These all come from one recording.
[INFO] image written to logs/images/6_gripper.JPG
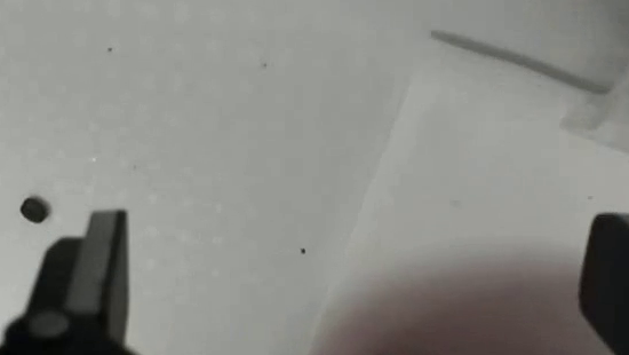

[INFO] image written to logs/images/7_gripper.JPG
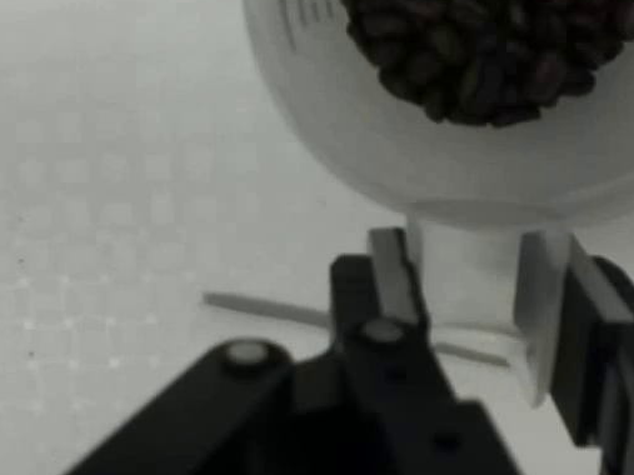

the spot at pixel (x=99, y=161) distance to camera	24.2 cm
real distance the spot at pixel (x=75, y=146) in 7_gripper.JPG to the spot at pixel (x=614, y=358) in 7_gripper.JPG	16.0 cm
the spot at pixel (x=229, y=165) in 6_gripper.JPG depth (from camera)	28.4 cm
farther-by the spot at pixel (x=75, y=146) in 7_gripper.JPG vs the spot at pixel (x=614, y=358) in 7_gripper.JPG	11.4 cm
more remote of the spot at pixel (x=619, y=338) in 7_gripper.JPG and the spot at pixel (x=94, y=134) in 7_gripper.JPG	the spot at pixel (x=94, y=134) in 7_gripper.JPG
